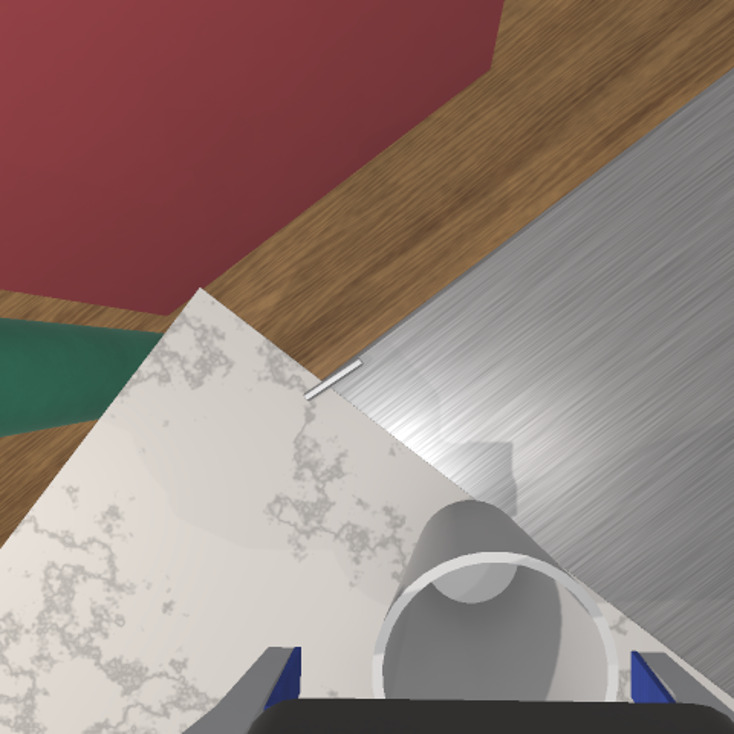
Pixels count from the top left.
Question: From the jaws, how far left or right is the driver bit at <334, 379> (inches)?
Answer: 2.1 inches left.

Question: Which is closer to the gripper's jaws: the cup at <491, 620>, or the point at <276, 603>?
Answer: The cup at <491, 620>.

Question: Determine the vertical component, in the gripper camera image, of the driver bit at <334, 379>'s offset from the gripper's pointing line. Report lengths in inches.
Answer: 3.0 inches up.

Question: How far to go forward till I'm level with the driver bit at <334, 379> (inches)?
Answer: 4.6 inches.

